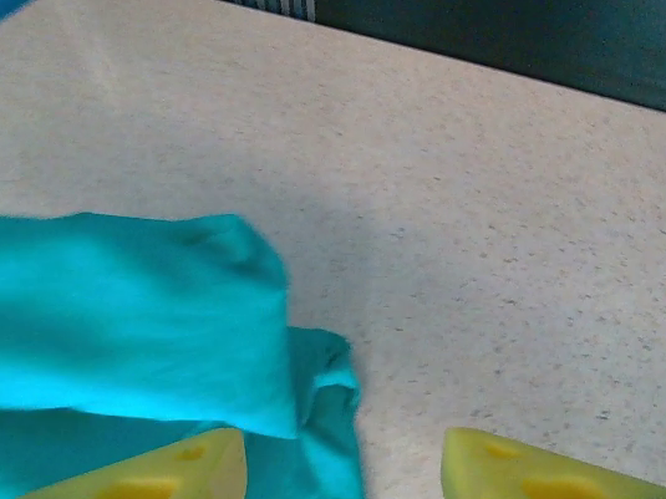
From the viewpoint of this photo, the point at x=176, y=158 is 486 mm away.
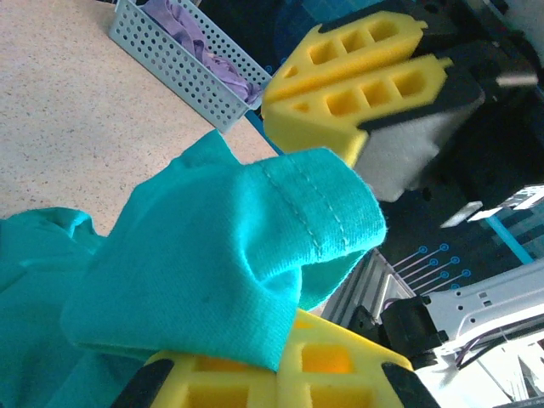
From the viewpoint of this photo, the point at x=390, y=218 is 737 mm away.
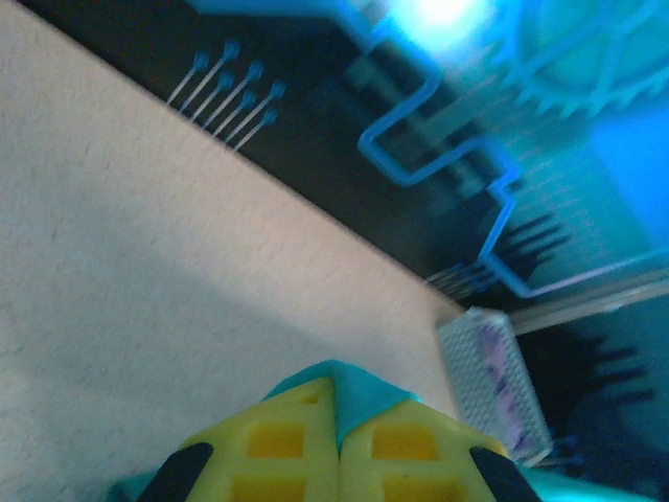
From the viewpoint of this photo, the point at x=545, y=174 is 640 mm away.
